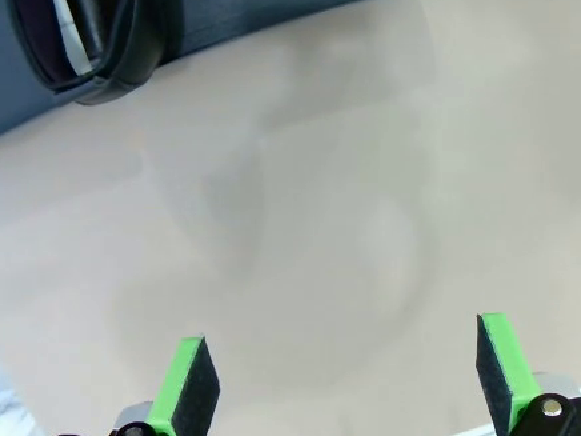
Report the depth value at pixel column 55, row 115. Reply in plain English.
Answer:
0.349 m from the camera.
depth from camera for pixel column 96, row 406
Reply in plain English.
Answer:
Approximately 0.428 m.
What's the range from the camera to pixel column 327, row 366? Reply in plain English.
Answer:
It's roughly 0.398 m from the lens.
